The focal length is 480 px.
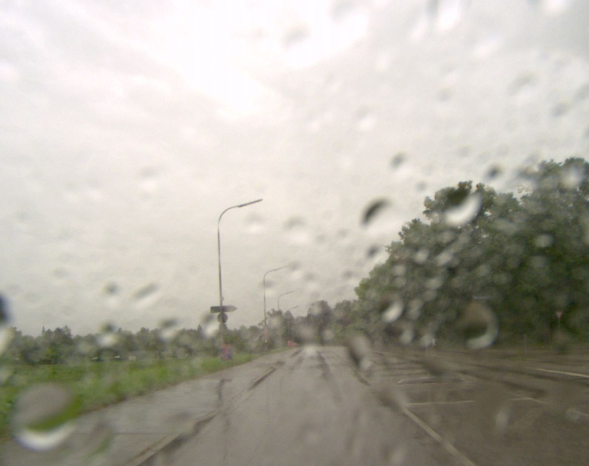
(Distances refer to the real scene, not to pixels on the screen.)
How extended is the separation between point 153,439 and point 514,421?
20.8ft

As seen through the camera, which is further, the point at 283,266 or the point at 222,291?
the point at 283,266

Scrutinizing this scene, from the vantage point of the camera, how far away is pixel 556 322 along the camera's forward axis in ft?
135

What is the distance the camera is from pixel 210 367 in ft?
69.3

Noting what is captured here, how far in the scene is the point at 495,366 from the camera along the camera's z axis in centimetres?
1982

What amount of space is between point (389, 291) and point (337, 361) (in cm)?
3102

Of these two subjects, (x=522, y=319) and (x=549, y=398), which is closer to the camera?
(x=549, y=398)

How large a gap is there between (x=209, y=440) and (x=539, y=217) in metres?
38.6

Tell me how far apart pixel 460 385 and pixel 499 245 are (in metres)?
32.1

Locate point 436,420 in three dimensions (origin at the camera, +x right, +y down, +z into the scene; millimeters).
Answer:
(2672, 3459, 8265)

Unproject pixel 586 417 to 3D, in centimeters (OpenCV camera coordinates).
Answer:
(534, 330, 794)

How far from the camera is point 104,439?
7.17 m

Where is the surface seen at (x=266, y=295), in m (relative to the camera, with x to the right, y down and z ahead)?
(-2.75, 6.51, 48.51)

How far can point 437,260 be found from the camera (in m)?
55.4

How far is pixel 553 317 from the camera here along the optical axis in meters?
41.5

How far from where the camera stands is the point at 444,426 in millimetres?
7769

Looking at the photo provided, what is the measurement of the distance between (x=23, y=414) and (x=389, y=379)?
11796 millimetres

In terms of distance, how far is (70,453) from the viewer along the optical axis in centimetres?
632

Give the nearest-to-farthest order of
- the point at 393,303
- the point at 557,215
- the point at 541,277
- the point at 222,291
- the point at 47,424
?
the point at 47,424, the point at 222,291, the point at 557,215, the point at 541,277, the point at 393,303

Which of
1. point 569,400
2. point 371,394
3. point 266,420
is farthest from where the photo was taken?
point 371,394

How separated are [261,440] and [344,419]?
215 centimetres

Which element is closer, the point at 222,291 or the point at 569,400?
the point at 569,400

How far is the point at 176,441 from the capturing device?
7.00 meters
